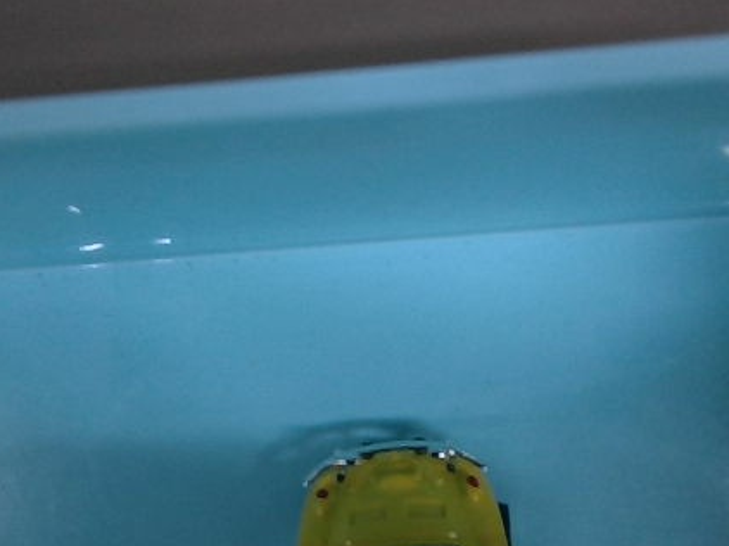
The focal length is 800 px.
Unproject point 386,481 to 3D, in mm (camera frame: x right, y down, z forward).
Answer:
(4, 42, 160)

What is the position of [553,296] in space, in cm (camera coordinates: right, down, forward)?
(4.5, 0.6, 18.8)

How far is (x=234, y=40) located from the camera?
0.195m

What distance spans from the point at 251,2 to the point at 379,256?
0.068 meters

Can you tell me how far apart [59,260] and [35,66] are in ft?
0.157

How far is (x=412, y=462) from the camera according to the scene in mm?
165

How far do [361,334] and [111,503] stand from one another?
7.4 cm

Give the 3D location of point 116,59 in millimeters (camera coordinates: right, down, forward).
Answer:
(-60, -52, 196)

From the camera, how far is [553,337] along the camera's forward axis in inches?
7.39

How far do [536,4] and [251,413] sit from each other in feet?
0.389

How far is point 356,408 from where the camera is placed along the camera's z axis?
0.190 meters

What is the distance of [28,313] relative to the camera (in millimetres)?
195

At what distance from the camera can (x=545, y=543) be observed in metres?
0.186

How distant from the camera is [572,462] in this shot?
0.186m

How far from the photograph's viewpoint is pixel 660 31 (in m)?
0.189

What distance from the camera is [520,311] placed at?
188 millimetres

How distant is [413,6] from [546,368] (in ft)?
0.301

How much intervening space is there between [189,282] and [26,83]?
0.063 meters
